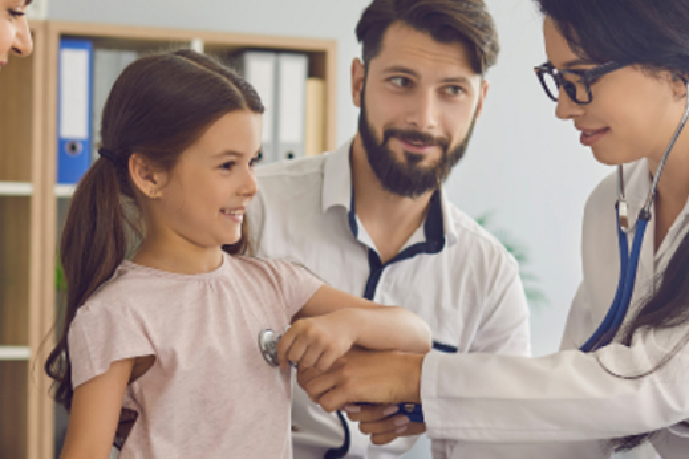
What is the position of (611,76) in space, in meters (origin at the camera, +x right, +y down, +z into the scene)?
(0.34, -0.19, 1.57)

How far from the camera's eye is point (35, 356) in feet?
8.74

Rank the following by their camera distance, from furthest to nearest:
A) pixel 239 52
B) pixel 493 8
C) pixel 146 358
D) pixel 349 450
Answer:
pixel 493 8 > pixel 239 52 > pixel 349 450 > pixel 146 358

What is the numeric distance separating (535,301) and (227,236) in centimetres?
241

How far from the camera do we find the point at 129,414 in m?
1.39

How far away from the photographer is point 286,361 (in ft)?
4.64

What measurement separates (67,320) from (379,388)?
0.39 m

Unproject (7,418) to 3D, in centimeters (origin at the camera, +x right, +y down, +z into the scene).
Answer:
(-83, 46, 292)

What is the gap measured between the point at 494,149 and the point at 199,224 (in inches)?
95.6

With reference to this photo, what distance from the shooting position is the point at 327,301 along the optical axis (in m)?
1.55

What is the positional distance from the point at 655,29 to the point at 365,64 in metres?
0.68

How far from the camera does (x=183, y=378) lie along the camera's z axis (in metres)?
1.35

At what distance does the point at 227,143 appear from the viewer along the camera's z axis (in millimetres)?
1428

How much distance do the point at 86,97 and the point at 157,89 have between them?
1.48 metres

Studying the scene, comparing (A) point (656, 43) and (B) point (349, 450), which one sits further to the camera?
(B) point (349, 450)

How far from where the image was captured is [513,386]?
54.7 inches

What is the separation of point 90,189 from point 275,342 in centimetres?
30

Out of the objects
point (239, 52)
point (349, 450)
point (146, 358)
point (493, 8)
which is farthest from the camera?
point (493, 8)

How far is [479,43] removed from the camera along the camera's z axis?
1981 millimetres

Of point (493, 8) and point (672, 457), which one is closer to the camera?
point (672, 457)

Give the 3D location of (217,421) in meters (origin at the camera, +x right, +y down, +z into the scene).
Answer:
(-0.14, 0.22, 1.36)

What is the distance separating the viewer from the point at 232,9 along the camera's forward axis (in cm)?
343
